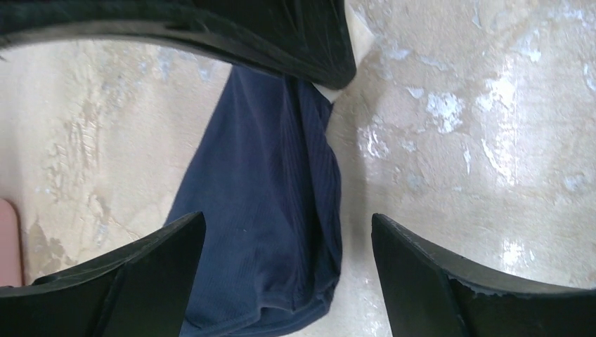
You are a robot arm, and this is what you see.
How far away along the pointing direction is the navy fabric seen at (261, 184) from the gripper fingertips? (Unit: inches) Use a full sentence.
Looking down the gripper's axis, the fingertips are behind the navy fabric by 1.9 in.

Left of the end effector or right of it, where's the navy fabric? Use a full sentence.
Relative to the gripper, the navy fabric is on the left.

